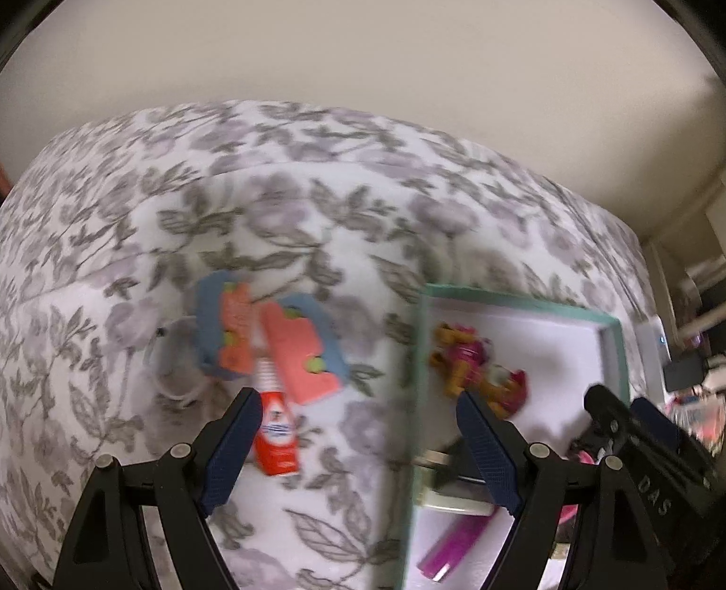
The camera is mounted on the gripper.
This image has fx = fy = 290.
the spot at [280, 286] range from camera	21.0 cm
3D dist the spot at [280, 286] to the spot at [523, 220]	26.0 cm
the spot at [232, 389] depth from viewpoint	17.4 cm
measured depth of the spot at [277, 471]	13.9 cm
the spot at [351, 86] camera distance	30.5 cm
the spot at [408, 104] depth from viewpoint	31.6 cm
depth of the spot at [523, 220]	28.0 cm
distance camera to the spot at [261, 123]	29.4 cm
